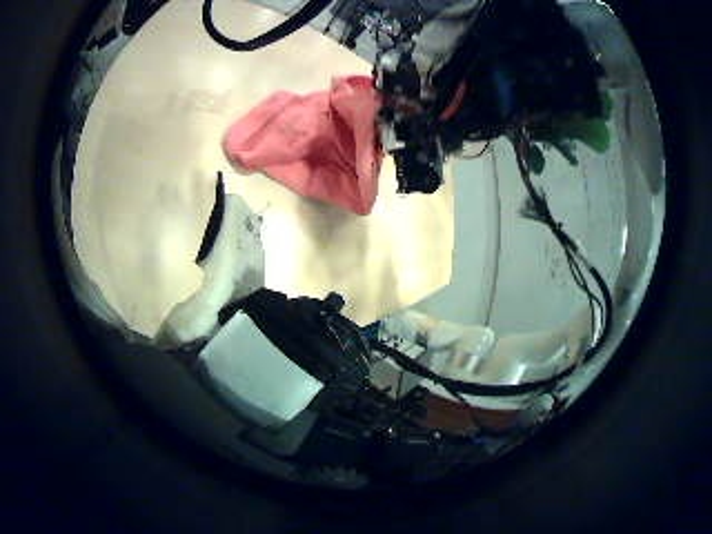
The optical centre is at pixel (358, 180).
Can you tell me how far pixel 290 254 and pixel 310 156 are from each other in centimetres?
17.9

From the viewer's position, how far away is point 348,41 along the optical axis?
4.671 ft

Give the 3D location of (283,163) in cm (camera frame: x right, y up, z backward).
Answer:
(-12.5, 2.8, -26.6)

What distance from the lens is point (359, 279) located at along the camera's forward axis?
35.2cm

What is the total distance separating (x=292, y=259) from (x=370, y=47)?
1522mm

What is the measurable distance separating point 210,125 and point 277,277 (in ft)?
0.913

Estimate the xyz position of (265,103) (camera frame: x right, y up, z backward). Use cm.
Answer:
(-16.5, 13.6, -26.0)

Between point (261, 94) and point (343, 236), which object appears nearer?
point (261, 94)

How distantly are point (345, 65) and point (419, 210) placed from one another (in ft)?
1.628

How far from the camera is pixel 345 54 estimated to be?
0.423 m

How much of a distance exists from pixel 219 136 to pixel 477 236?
132.5 cm

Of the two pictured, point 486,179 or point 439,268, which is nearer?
point 439,268

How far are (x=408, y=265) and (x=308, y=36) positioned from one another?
708 mm

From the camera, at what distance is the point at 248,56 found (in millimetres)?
250

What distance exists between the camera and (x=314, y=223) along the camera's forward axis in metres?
0.308

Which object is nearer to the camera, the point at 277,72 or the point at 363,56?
the point at 277,72

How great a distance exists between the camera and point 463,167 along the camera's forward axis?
1.096 meters

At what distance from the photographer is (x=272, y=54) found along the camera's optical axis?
0.285m

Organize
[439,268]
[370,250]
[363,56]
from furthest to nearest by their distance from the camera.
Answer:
1. [363,56]
2. [439,268]
3. [370,250]

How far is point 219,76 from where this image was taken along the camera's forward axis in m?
0.216

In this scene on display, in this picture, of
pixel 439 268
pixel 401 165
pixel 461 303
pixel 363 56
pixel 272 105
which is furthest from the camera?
pixel 363 56

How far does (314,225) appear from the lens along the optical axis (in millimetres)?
308

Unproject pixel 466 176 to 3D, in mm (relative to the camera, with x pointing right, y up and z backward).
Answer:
(767, 24, -1075)
